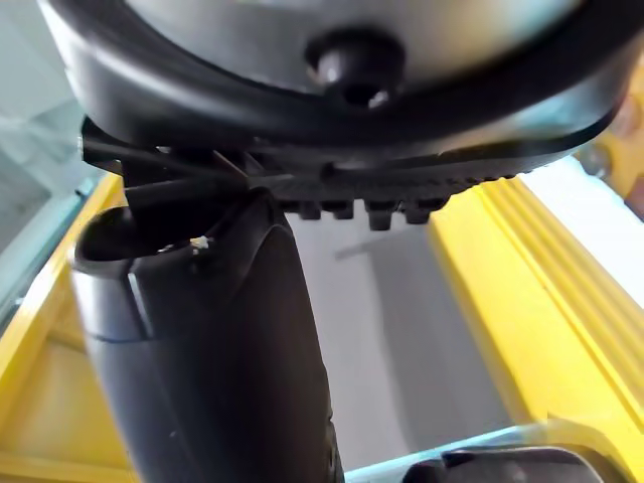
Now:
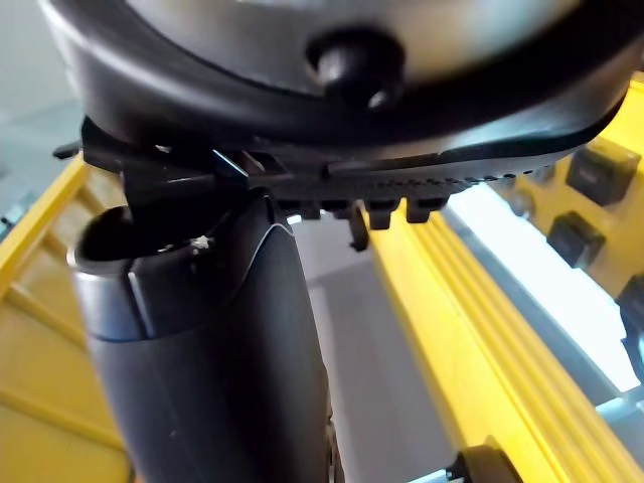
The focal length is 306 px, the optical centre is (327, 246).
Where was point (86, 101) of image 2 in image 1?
on the gripper
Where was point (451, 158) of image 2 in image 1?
on the gripper
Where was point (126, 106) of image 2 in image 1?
on the gripper
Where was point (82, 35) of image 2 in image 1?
on the gripper
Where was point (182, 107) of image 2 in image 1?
on the gripper
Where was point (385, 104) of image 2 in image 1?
on the gripper
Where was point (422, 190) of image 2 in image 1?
on the gripper
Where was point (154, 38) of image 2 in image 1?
on the gripper
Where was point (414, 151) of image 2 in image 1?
on the gripper
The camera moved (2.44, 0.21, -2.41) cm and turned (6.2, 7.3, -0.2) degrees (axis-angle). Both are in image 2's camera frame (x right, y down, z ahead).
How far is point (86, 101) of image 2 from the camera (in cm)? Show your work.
In image 1: it moves with the camera, so can't triangulate
Depth ≈ 5.5 cm
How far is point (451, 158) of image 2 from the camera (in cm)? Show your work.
In image 1: it moves with the camera, so can't triangulate
Depth ≈ 6.5 cm
